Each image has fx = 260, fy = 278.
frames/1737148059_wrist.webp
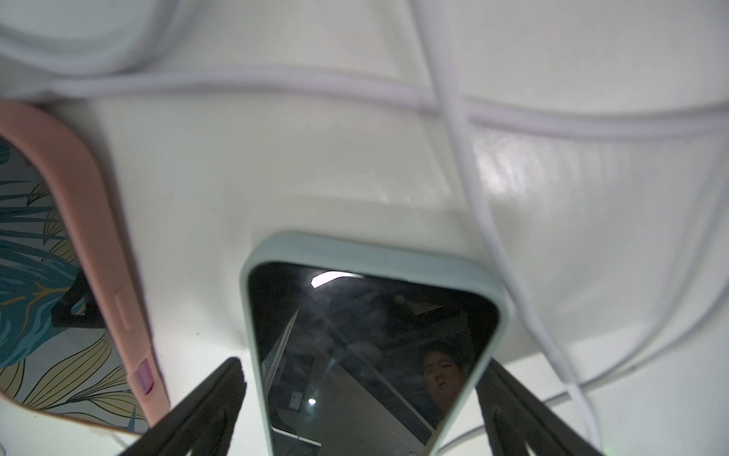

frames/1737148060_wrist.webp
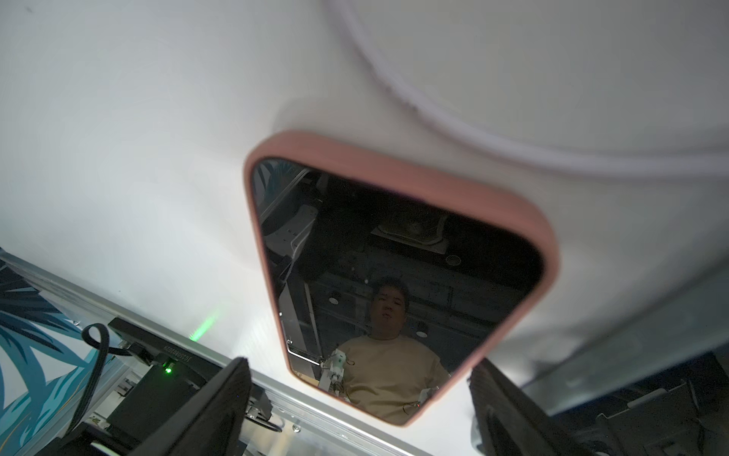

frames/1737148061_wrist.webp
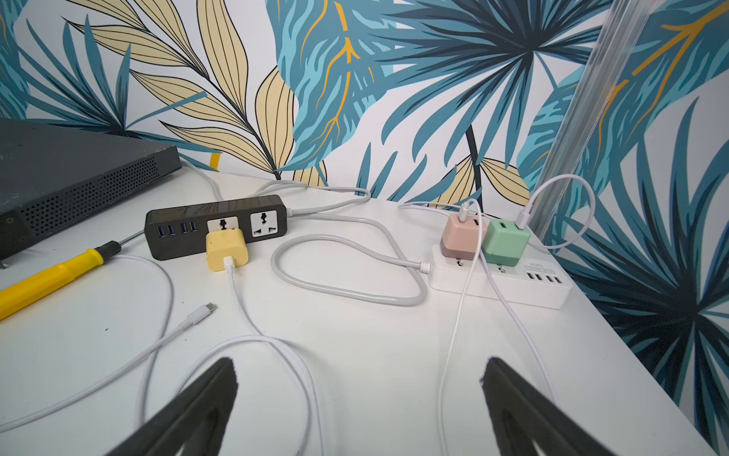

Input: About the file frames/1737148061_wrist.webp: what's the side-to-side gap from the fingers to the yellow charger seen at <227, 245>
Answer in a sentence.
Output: I'd say 6.2 inches to the left.
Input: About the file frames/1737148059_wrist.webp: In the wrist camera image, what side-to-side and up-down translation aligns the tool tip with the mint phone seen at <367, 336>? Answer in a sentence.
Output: It needs 0.1 inches to the right and 1.0 inches up.
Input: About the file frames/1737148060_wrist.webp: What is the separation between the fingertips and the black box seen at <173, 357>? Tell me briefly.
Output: My estimate: 9.5 inches.
